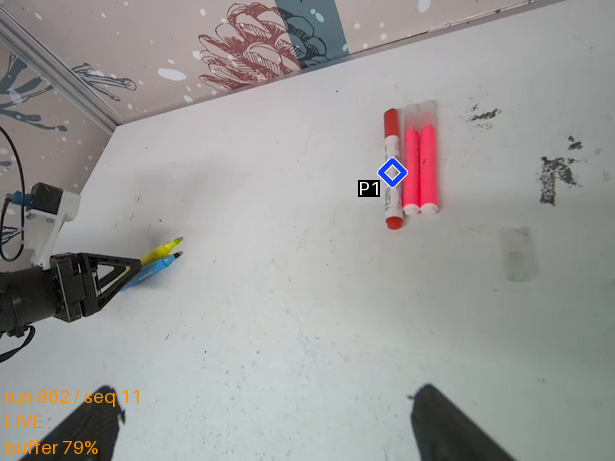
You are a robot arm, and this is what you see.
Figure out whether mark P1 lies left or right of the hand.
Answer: right
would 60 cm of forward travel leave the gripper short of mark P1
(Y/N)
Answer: N
